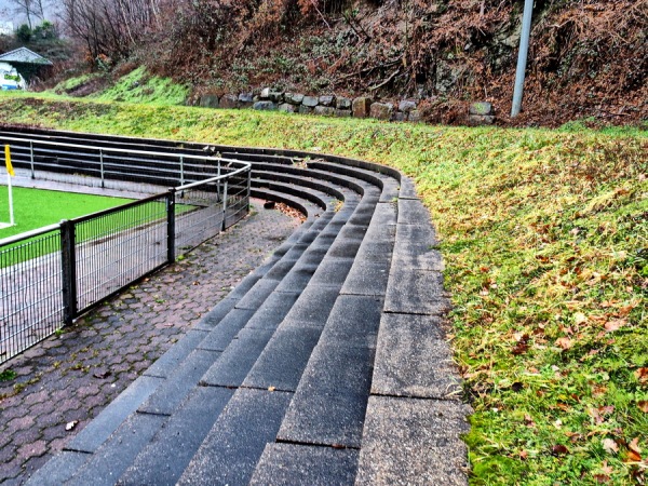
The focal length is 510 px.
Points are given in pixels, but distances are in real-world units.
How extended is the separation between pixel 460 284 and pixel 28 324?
381cm

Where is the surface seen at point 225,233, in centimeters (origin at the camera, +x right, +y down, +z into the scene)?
(-175, -16, 895)

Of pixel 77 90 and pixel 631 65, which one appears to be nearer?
pixel 631 65

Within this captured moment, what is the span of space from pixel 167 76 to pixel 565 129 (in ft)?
65.0

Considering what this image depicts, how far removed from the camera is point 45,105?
21.8 meters

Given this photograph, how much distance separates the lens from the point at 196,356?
3.80 metres

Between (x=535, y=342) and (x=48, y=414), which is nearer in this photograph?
(x=535, y=342)

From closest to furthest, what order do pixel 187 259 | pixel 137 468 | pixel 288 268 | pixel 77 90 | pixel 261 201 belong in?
pixel 137 468 → pixel 288 268 → pixel 187 259 → pixel 261 201 → pixel 77 90

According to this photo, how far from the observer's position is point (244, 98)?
66.7ft

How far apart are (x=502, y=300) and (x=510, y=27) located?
15.4 m

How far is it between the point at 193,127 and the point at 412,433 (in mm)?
17181

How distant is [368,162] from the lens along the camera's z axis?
37.9 feet

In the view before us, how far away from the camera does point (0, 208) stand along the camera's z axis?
10562 mm

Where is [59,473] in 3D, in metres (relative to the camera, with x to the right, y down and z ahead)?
(-1.38, 1.20, 2.64)

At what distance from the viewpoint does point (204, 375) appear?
3.24 meters

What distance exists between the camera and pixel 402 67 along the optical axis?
1769 centimetres

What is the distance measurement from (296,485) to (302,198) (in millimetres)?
9570

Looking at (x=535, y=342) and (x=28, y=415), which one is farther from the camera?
(x=28, y=415)

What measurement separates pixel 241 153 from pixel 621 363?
520 inches

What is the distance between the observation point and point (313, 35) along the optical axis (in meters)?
22.2

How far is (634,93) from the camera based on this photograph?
510 inches

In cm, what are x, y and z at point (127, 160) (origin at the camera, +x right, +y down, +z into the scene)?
(-566, -239, 1461)

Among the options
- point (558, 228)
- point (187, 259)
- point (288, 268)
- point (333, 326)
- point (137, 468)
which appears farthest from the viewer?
point (187, 259)
